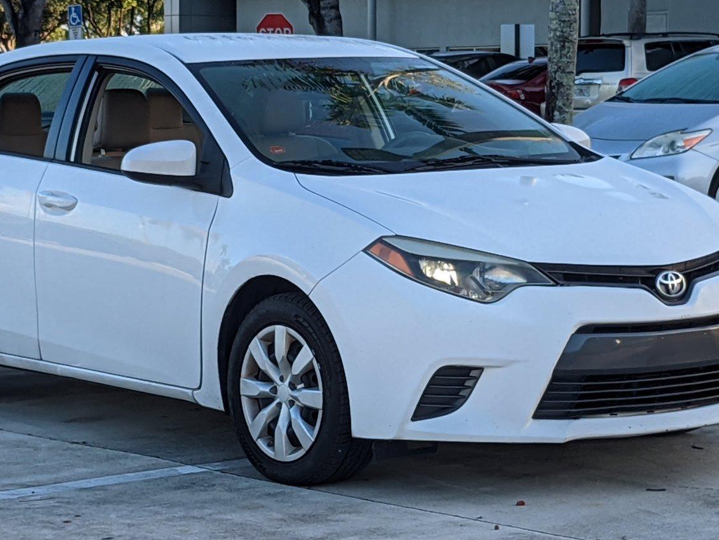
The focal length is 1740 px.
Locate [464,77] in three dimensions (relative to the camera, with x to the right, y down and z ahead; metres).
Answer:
(0.46, -0.84, 7.63)

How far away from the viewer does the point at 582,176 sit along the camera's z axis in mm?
6581

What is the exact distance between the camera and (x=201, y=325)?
6430 mm

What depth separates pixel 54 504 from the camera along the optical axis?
233 inches

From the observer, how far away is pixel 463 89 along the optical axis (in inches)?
292

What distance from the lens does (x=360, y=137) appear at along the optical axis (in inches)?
266

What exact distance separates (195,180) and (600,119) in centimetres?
921

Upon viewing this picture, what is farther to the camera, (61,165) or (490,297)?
(61,165)

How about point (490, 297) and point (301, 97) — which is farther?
point (301, 97)

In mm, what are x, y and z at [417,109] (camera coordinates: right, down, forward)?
(235, -648, 7043)

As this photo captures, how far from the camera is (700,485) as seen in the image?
20.2ft

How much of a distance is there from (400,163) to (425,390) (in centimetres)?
107

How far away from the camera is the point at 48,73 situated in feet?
25.1

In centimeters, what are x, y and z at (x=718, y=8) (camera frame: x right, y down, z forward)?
(725, -528, 3538)

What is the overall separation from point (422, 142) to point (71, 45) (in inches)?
69.3

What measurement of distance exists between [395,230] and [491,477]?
108 centimetres

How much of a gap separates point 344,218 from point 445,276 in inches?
17.1

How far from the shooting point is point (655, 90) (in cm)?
1569

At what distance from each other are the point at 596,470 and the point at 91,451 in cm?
199

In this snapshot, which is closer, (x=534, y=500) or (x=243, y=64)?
(x=534, y=500)

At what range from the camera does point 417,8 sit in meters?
42.8
